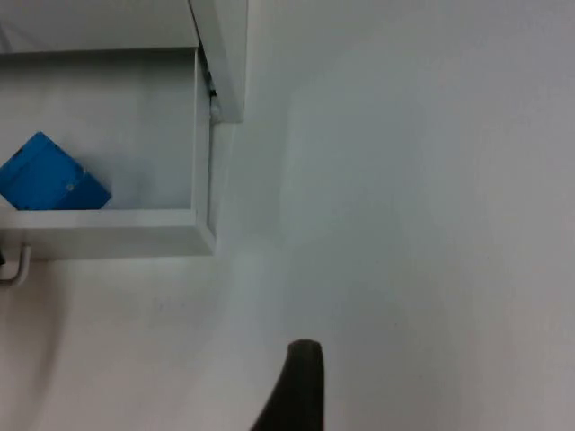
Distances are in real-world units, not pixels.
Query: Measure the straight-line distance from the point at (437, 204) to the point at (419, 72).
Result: About 13 cm
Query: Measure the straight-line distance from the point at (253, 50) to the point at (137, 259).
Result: About 22 cm
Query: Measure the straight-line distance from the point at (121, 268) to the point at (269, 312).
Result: About 12 cm
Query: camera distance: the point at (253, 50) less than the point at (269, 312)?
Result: Nope
